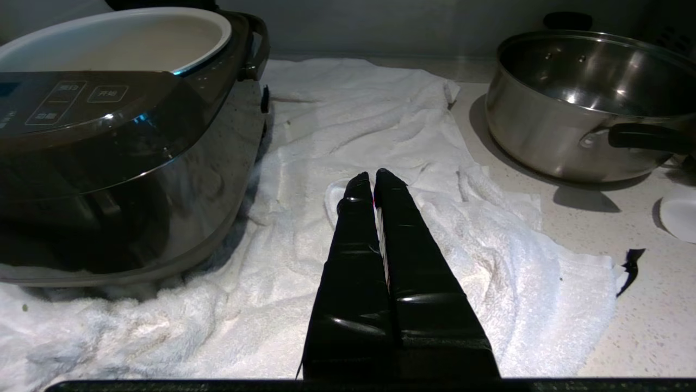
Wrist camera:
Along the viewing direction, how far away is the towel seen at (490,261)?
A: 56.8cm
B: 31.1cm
B: 31.1cm
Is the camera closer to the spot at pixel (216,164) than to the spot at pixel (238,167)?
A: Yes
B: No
A: Yes
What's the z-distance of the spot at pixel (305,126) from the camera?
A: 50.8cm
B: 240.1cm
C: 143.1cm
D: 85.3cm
A: 50.8cm
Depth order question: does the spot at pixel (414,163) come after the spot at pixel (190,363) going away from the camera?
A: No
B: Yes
B: Yes
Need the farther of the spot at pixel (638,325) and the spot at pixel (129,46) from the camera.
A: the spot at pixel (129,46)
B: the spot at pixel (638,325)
A: the spot at pixel (129,46)
